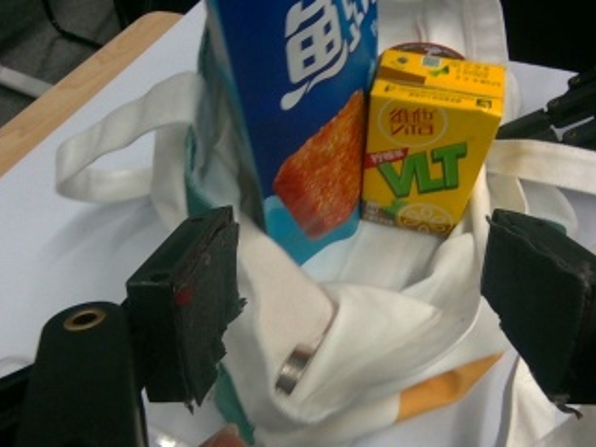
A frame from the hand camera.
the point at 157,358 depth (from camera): 7.3 cm
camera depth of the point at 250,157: 16.8 cm
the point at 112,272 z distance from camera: 27.5 cm
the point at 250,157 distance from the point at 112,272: 16.0 cm
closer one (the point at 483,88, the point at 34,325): the point at 483,88
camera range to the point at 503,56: 29.6 cm
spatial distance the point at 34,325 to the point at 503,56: 37.2 cm
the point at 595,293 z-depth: 6.5 cm
